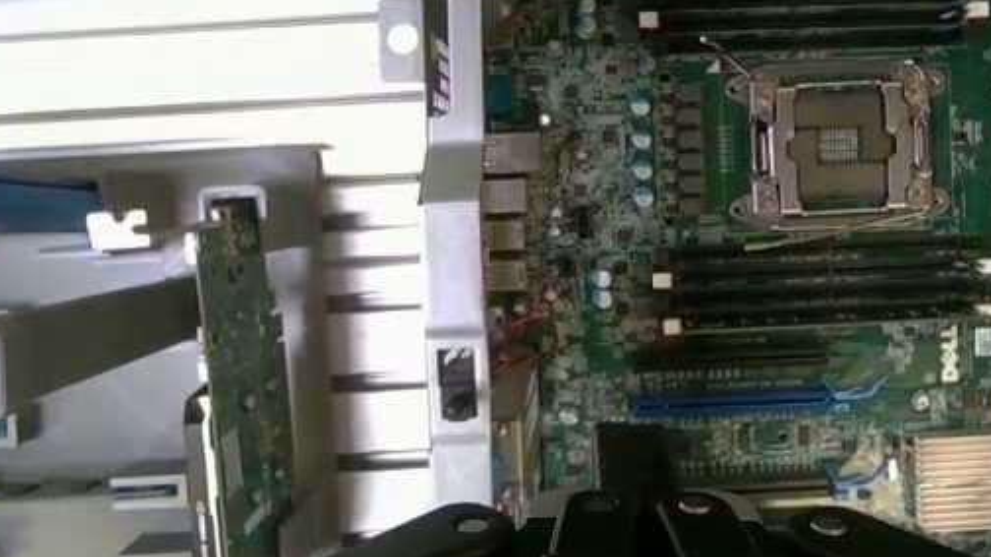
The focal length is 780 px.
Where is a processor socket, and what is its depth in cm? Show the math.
Position in the image: (838, 130)
Edges: (750, 148), (929, 144)
Size in pixels = sqrt((929 - 750)**2 + (148 - 144)**2) = 179 px
Actual size ~ 8.2 cm
Distance = focal length * actual size / size in pixels = 780 * 8.2 / 179 = 35.7 cm
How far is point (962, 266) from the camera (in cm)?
35.3
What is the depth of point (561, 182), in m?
0.36
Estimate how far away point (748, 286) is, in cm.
35.5
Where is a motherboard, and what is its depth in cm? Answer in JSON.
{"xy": [813, 199], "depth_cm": 35.5}
